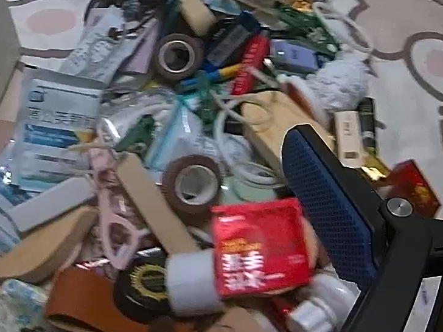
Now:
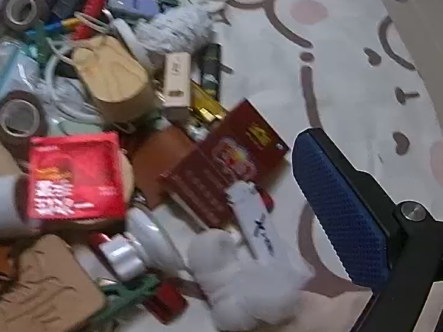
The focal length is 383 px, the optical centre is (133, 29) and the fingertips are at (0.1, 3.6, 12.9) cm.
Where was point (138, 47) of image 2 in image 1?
[318, 108]
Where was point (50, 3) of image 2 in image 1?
[204, 50]
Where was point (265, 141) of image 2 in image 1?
[426, 199]
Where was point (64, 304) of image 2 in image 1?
out of view
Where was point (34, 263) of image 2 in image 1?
out of view
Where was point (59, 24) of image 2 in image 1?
[217, 73]
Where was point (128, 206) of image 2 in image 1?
[314, 272]
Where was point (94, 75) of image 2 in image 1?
[273, 136]
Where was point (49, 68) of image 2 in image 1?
[218, 125]
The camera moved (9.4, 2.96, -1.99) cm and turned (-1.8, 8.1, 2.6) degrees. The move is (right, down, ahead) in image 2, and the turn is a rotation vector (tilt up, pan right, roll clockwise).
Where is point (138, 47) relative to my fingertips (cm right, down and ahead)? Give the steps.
In image 1: (318, 108)
Lens distortion: too large to triangulate
Depth ≈ 28.0 cm
Right of the camera = (x - centre x) * depth / focal length = (138 - 133) * 28.0 / 383 = 0.4 cm
Down from the camera = (y - centre y) * depth / focal length = (47 - 29) * 28.0 / 383 = 1.3 cm
Offset = (right, down, depth) - fingertips = (0.4, 1.3, 28.0) - (0.1, 3.6, 12.9) = (0.3, -2.3, 15.1) cm
Is that point where the fingertips would close? no
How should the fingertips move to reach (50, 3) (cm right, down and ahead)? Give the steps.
In image 1: (204, 50)
Lens distortion: small
Without the rotation = (204, 50) rotated by (1.8, -8.1, -2.6) degrees = (150, 36)
Disparity in x = 150 - 50 = 100 px
Pixels from centre = 150 - 133 = 17 px
Depth = (focal length * move right - pixels from centre * move ahead) / disparity = (383 * 9.4 - 17 * (-1.99)) / 100 = (3600.2 - (-33.83)) / 100 = 3634.03 / 100 = 36.3 cm
Right of the camera = (x - centre x) * depth / focal length = (50 - 133) * 36.3 / 383 = -7.9 cm
Down from the camera = (y - centre y) * depth / focal length = (3 - 29) * 36.3 / 383 = -2.5 cm
Offset = (right, down, depth) - fingertips = (-7.9, -2.5, 36.3) - (0.1, 3.6, 12.9) = (-8.0, -6.1, 23.4) cm
Is that point where the fingertips would close? no
